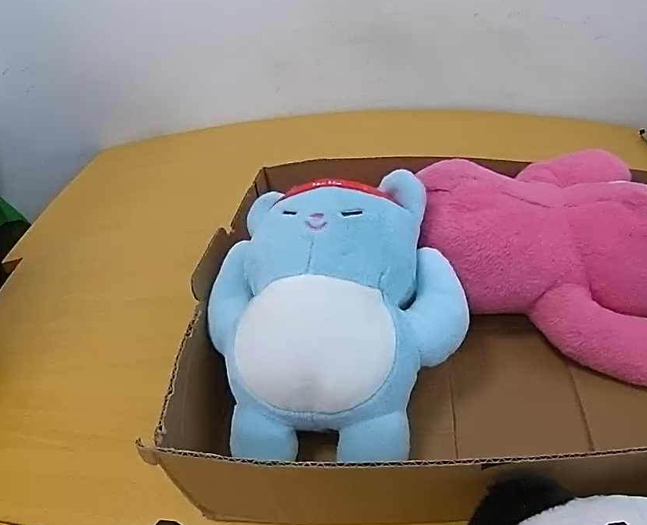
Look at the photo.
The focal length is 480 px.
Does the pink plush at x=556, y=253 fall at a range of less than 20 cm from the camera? no
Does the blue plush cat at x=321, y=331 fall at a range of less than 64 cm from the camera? yes
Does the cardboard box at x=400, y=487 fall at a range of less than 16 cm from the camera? no
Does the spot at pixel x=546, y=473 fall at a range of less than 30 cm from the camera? yes
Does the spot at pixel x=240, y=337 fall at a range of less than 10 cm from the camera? no
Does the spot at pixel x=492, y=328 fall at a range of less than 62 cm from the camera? yes
